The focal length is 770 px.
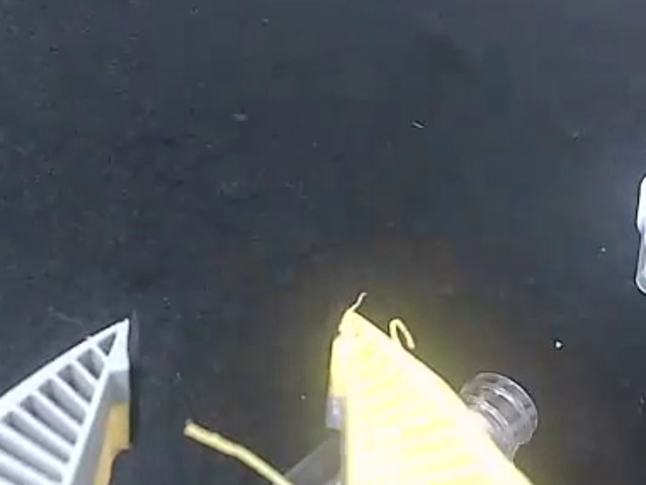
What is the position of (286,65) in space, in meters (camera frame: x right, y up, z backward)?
(-0.014, 0.068, -0.298)

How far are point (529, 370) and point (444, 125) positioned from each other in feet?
0.329

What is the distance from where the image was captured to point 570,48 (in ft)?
1.116

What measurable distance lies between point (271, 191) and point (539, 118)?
4.55 inches

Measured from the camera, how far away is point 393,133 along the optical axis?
11.29 inches

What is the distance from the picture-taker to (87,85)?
26.9 cm

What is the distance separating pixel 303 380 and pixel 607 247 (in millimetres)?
120

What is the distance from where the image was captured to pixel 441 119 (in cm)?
29.7

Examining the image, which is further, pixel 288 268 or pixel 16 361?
pixel 288 268

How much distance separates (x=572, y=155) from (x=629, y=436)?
10.9 centimetres

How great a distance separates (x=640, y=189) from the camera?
0.295m

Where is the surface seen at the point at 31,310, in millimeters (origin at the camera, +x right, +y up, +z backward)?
(-82, -19, -210)

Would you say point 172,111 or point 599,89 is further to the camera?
point 599,89

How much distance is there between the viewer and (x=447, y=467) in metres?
0.096

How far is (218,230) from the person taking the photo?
24.2 centimetres

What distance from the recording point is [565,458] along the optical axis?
0.222 meters

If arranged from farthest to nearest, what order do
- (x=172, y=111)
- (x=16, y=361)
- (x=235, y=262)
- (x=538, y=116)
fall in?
(x=538, y=116) > (x=172, y=111) > (x=235, y=262) > (x=16, y=361)
